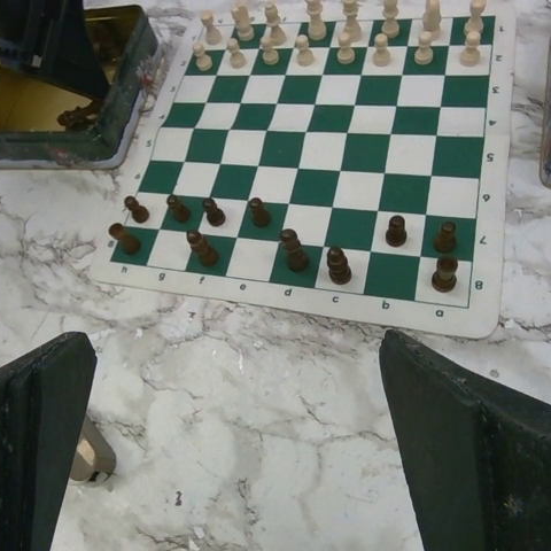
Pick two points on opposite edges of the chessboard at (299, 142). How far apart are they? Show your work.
Actual size ≈ 33.6 cm
Opposite edges: (147, 121), (506, 172)
Size in the image = sqrt((506 - 147)^2 + (172 - 121)^2) = 363 px
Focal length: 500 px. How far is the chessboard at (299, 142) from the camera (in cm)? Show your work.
Distance = focal length * actual size / size in the image = 500 * 33.6 / 363 = 46.3 cm
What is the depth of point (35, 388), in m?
0.11
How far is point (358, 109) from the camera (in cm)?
44.9
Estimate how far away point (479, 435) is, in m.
0.08
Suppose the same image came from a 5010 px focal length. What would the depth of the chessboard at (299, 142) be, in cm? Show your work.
Distance = focal length * actual size / size in the image = 5010 * 33.6 / 363 = 463.7 cm
